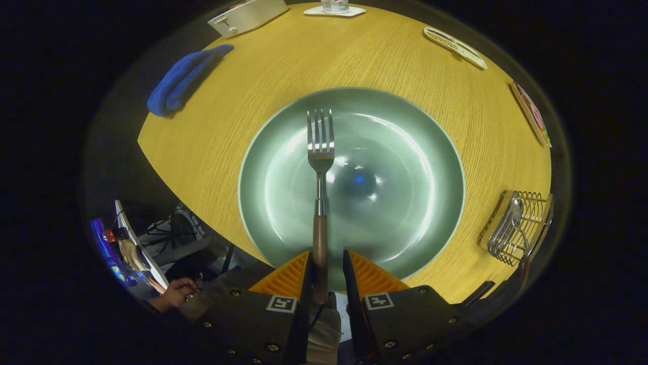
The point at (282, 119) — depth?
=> about 13.1 cm
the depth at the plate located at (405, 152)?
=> about 14.3 cm
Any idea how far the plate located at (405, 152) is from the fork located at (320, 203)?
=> about 9.7 cm
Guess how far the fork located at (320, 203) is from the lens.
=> about 14.5 cm
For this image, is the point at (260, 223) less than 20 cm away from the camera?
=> yep
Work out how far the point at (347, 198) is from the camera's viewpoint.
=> about 15.0 cm
